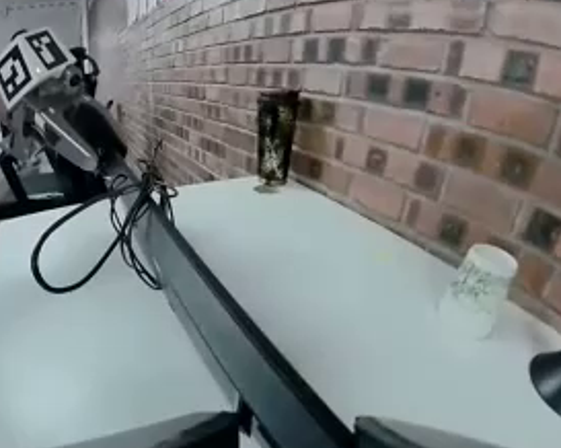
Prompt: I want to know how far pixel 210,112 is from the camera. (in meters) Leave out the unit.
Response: 1.064

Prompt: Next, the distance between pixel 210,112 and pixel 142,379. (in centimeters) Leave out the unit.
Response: 99.3

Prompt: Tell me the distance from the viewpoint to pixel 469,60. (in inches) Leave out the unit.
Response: 14.4

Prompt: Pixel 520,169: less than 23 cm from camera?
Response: no

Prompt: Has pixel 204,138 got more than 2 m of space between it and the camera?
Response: no

